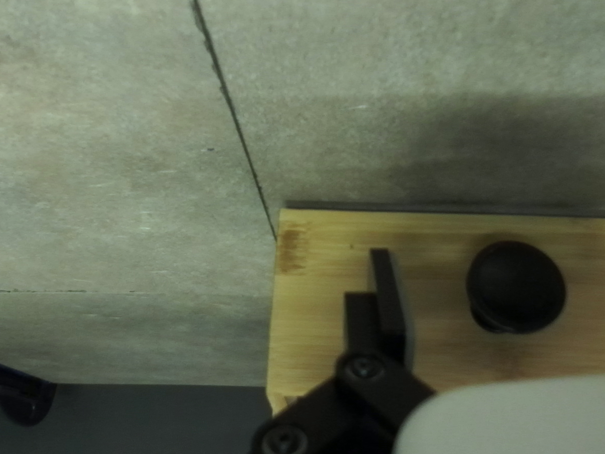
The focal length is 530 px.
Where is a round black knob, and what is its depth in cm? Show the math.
Position in the image: (516, 285)
Edges: (466, 287), (566, 287)
Span in the image = 566 - 466 = 100 px
Real span: about 3.1 cm
Depth = focal length * real span / span in the image = 530 * 3.1 / 100 = 16.4 cm
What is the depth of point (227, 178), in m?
0.194
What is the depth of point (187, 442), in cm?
59.5
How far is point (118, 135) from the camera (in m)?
0.173
